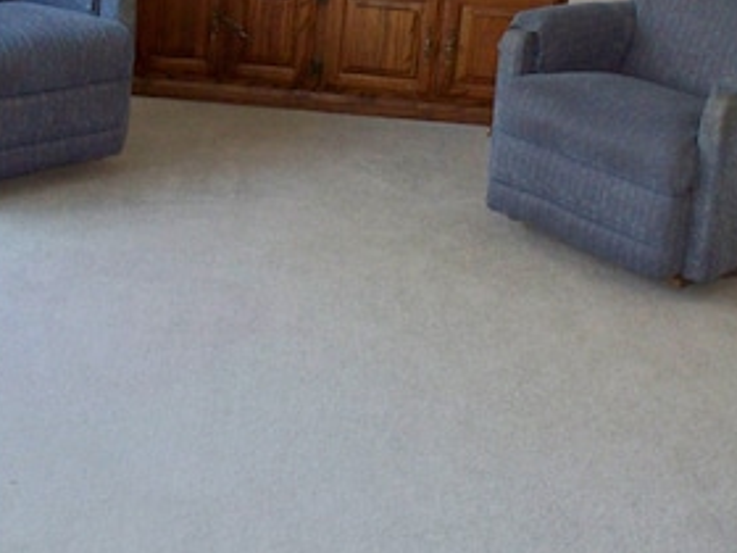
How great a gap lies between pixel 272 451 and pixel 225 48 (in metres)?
2.30

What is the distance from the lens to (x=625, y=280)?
423 cm

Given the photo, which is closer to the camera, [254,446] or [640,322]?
[254,446]

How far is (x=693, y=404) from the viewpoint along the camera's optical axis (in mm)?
3617

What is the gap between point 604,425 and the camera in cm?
349

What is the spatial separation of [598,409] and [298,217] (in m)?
1.19

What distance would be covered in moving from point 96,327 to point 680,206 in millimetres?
1405

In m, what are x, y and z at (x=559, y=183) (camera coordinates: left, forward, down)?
(-0.48, 4.24, -0.23)

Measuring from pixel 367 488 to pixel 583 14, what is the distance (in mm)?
1878

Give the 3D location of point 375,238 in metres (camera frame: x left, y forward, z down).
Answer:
(-0.02, 4.35, -0.10)

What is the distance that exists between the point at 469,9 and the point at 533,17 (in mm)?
830

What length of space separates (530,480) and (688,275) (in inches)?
42.1

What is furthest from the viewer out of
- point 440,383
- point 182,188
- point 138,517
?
point 182,188

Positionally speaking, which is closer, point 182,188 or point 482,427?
point 482,427

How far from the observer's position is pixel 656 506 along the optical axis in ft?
10.4

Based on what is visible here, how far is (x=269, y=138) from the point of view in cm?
504

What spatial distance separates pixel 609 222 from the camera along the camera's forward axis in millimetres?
4151

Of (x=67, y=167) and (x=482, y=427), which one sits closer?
(x=482, y=427)

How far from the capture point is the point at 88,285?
3.90 m

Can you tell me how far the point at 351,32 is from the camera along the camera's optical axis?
17.3 feet

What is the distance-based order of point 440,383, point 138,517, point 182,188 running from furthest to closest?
point 182,188, point 440,383, point 138,517

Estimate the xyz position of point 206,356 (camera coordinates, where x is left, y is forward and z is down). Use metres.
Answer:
(0.34, 3.61, 0.17)

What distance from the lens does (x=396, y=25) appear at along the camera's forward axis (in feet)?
17.4
